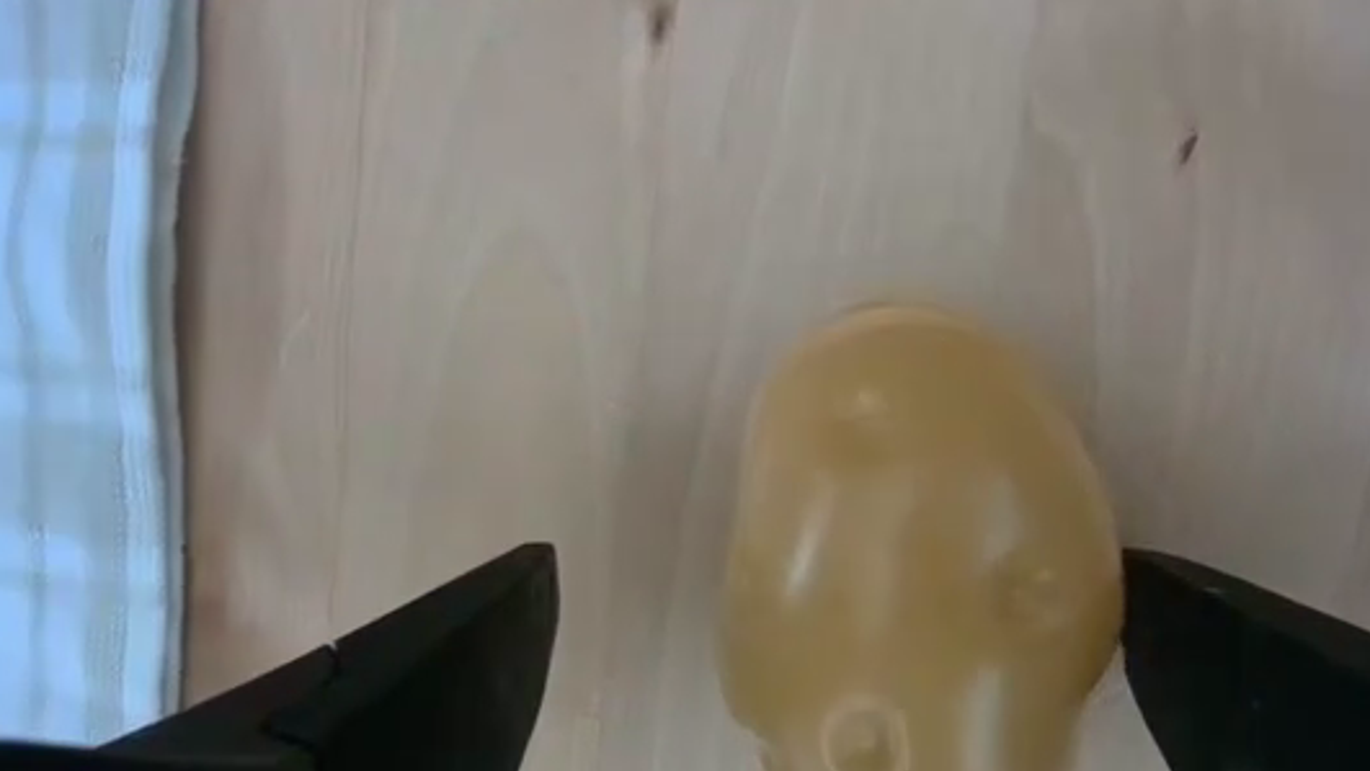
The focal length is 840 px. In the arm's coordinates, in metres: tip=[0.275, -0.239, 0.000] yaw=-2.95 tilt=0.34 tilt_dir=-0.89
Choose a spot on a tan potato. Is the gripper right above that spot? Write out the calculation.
Tan potato: at (922, 578)
Where the gripper would land: (814, 584)
Error right in the picture ≈ 0.013 m
Error up in the picture ≈ 0.006 m
Picture right, in the arm's axes = (cos(yaw), sin(yaw)) = (cos(-2.95), sin(-2.95)) = (-0.982, -0.190)
Picture up, in the arm's axes = (-sin(yaw), cos(yaw)) = (0.190, -0.982)
Move = error right × picture right + error up × picture up = 0.013 × (-0.982, -0.190) + 0.006 × (0.190, -0.982) = (-0.012, -0.008) m
Target = tip + move = (0.275, -0.239) + (-0.012, -0.008) = (0.263, -0.247) m
Distance to move = √((-0.012)² + (-0.008)²) = 0.014 m
Lined up (within 0.02 m)? 0.014 < 0.02, so yes
